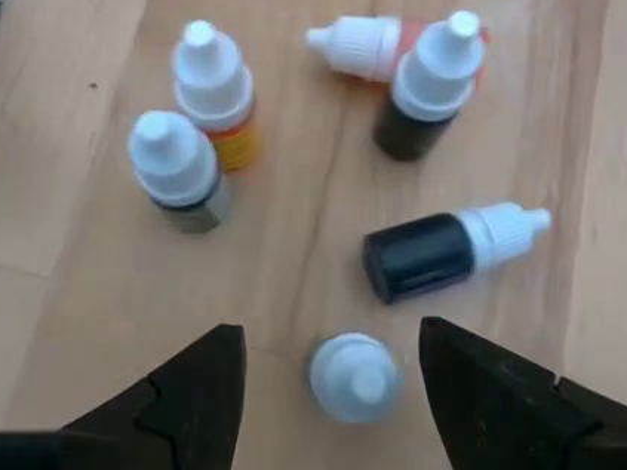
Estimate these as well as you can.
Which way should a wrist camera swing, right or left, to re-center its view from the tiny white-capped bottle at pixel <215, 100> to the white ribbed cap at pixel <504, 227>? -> right
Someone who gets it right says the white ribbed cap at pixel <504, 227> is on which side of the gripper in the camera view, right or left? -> right
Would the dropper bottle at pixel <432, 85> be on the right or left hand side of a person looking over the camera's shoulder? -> right
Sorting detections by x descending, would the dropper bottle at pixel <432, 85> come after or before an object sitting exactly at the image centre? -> before
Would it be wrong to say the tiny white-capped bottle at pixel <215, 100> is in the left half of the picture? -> no
